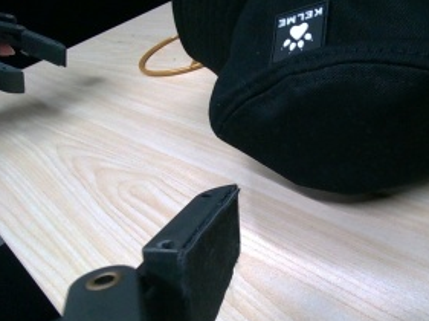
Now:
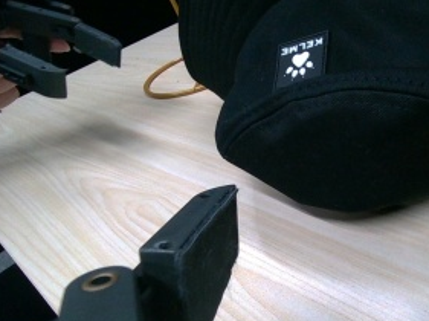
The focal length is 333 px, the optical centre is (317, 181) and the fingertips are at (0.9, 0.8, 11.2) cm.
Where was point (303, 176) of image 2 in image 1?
[300, 156]
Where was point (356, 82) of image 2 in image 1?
[358, 54]
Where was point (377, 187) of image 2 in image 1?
[379, 168]
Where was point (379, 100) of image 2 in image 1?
[382, 73]
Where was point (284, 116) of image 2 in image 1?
[281, 92]
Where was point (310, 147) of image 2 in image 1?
[308, 125]
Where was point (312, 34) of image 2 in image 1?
[311, 3]
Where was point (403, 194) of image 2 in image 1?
[406, 177]
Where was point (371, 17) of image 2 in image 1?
out of view
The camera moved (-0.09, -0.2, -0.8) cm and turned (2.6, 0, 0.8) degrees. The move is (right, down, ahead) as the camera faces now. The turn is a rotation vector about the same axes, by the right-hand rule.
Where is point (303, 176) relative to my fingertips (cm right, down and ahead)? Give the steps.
Same point in image 1: (300, 156)
Lens distortion: small
With the camera's turn undone = (300, 156) rotated by (-2.6, 0, -0.8) degrees = (300, 171)
Parallax in y = 171 - 176 = -5 px, too small to triangulate
Estimated depth ≈ 16.1 cm
Right of the camera = (x - centre x) · depth / focal length = (303 - 317) · 16.1 / 333 = -0.7 cm
Down from the camera = (y - centre y) · depth / focal length = (176 - 181) · 16.1 / 333 = -0.2 cm
Offset = (right, down, depth) - fingertips = (-0.7, -0.2, 16.1) - (0.9, 0.8, 11.2) = (-1.6, -1.0, 4.9) cm
Would the fingertips close on that exact spot? no
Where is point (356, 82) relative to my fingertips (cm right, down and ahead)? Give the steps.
Same point in image 1: (358, 54)
Lens distortion: small, but the shift is too small to rely on once the turn is undone
Estimated depth ≈ 13.4 cm
Right of the camera = (x - centre x) · depth / focal length = (356 - 317) · 13.4 / 333 = 1.6 cm
Down from the camera = (y - centre y) · depth / focal length = (82 - 181) · 13.4 / 333 = -4.0 cm
Offset = (right, down, depth) - fingertips = (1.6, -4.0, 13.4) - (0.9, 0.8, 11.2) = (0.7, -4.8, 2.2) cm
Would the fingertips close on that exact spot? no
